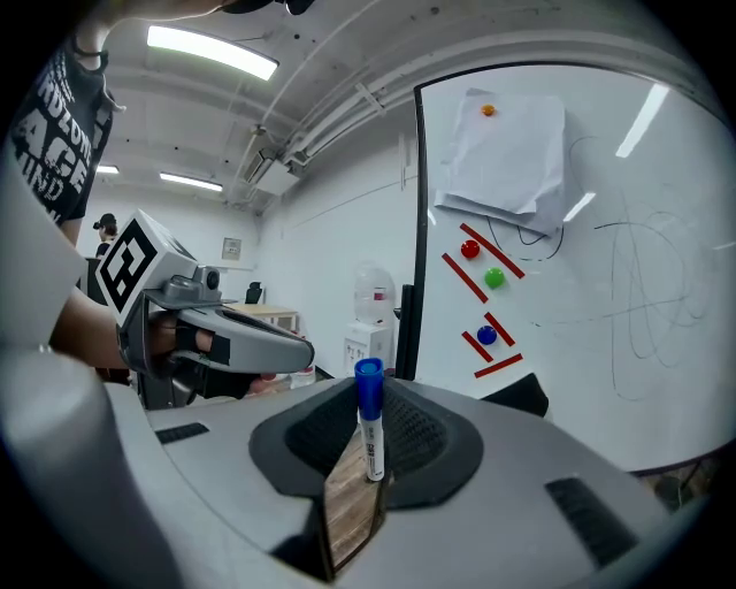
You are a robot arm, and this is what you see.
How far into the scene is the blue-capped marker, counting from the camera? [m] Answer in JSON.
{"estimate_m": 0.11}
